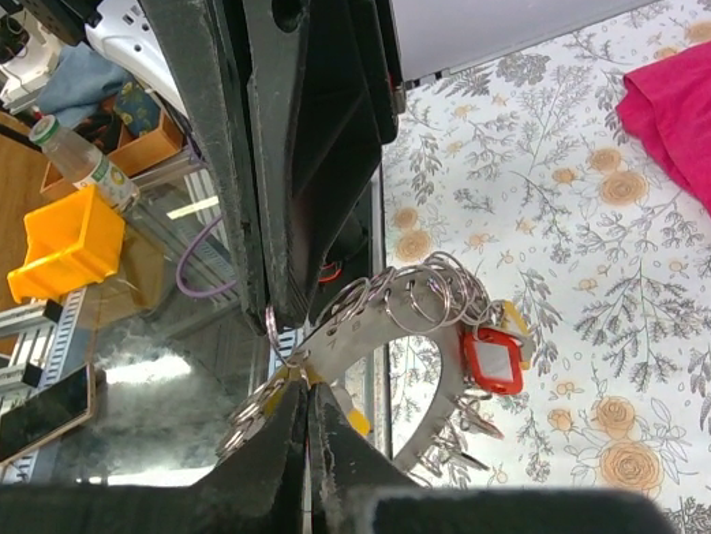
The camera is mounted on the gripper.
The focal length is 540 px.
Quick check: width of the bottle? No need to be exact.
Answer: About 6 centimetres.
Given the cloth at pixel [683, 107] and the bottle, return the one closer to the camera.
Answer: The cloth.
